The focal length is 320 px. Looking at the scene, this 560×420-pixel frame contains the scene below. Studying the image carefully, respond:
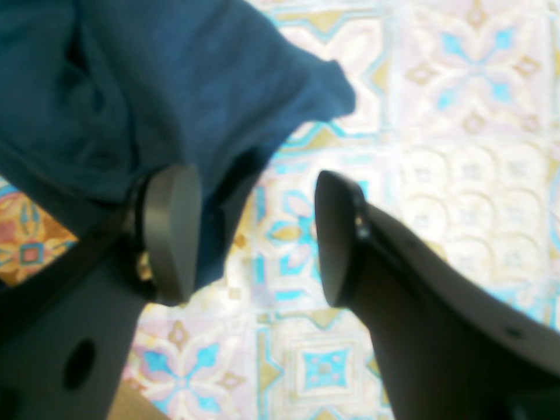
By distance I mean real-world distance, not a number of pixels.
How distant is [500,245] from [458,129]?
0.077m

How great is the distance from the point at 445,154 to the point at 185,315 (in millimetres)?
188

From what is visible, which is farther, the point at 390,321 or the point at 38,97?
the point at 38,97

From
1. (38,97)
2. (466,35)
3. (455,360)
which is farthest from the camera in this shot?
(466,35)

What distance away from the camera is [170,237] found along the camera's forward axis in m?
0.081

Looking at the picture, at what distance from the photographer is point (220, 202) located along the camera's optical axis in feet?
0.610

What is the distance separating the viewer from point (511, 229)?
0.690 feet

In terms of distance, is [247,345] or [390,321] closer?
[390,321]

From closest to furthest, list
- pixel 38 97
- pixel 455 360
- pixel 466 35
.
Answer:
pixel 455 360
pixel 38 97
pixel 466 35

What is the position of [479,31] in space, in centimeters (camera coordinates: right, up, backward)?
(11.7, 10.6, -20.0)

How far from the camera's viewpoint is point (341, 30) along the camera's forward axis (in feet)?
0.631

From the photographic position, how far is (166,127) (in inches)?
6.90

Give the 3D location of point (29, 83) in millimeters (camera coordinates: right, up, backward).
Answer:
(-141, 72, -167)

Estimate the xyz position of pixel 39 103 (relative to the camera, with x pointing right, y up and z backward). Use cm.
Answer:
(-13.6, 6.0, -16.8)

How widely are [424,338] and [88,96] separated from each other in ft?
0.640

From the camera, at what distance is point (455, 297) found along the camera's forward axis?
0.205ft

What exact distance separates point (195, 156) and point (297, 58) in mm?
79

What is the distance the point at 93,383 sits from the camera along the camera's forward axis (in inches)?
2.65

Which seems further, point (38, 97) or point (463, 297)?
point (38, 97)

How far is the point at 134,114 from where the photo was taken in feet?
0.571

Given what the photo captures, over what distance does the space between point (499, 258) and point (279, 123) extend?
0.161 metres

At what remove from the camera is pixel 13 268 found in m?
0.180

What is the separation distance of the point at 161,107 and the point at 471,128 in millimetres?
184
